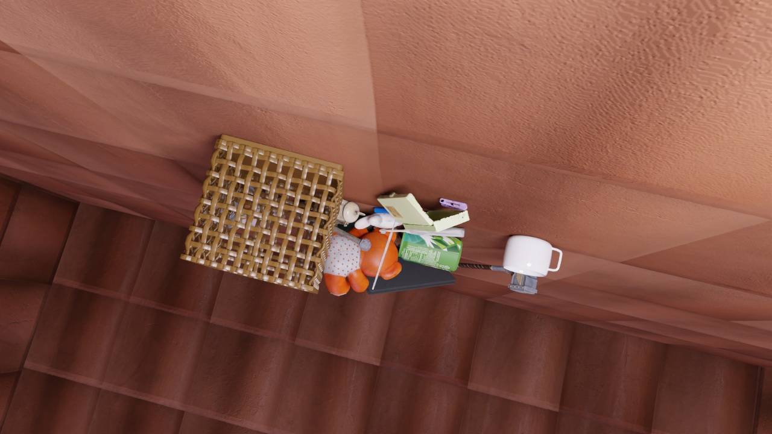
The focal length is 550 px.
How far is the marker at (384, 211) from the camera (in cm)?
116.9
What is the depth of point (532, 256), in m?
1.11
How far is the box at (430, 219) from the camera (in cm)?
100.7
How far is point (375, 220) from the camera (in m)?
1.22
